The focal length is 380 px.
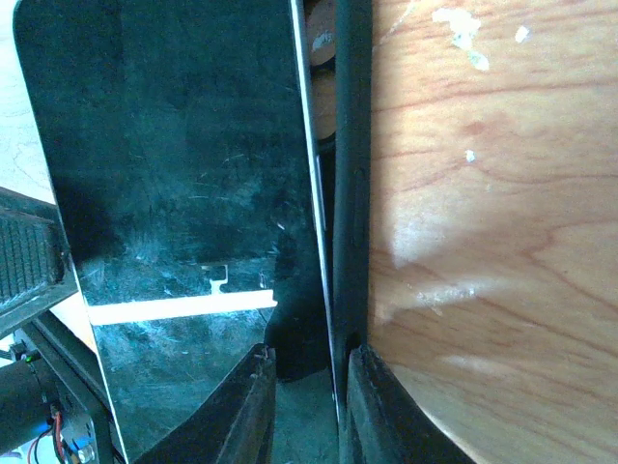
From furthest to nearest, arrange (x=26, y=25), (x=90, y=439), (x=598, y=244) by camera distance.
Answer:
(x=90, y=439)
(x=26, y=25)
(x=598, y=244)

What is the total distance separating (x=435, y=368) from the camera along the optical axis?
0.089 metres

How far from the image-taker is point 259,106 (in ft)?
0.287

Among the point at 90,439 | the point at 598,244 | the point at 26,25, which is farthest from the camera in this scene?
the point at 90,439

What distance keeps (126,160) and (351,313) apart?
67 mm

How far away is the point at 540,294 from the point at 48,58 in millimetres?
121

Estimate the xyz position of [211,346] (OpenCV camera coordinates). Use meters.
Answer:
(-0.027, 0.032, 0.104)

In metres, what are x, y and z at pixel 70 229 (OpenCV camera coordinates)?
(-0.063, 0.000, 0.100)

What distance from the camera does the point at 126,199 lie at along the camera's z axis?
3.80 inches

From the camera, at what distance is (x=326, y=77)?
92mm

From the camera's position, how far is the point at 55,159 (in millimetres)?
96

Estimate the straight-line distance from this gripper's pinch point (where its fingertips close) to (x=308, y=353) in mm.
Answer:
4

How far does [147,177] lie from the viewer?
9.4 centimetres

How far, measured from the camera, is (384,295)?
94 millimetres

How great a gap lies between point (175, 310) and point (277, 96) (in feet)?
0.204

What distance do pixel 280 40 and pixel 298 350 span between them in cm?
7.6

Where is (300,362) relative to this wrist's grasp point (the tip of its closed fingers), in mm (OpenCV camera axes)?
(-4, 3, 5)

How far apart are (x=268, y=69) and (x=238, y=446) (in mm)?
76

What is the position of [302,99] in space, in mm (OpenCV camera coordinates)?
(-1, -30, 87)

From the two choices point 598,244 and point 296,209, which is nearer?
point 598,244

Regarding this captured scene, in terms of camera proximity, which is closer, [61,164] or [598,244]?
[598,244]

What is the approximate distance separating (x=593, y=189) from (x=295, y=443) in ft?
0.317

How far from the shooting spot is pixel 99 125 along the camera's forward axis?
3.65 inches

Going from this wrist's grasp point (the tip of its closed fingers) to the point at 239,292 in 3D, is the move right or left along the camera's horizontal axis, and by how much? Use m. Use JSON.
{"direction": "left", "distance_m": 0.019}

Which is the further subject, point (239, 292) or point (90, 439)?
point (90, 439)

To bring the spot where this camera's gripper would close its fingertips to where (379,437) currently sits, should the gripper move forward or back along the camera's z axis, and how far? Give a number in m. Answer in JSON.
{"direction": "back", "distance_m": 0.031}

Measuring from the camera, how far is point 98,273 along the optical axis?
102 mm
